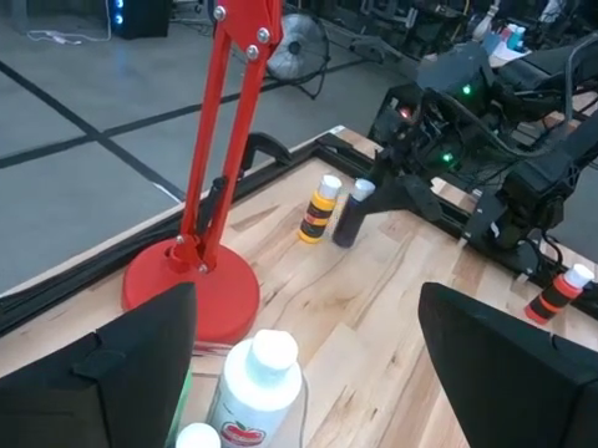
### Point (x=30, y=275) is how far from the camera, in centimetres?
135.2

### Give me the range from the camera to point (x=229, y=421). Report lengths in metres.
0.246

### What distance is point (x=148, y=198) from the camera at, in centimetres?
185.2

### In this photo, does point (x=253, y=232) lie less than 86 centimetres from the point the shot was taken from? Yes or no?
yes

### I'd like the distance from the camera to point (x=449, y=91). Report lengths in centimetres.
44.5

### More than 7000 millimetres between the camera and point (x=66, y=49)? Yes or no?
no

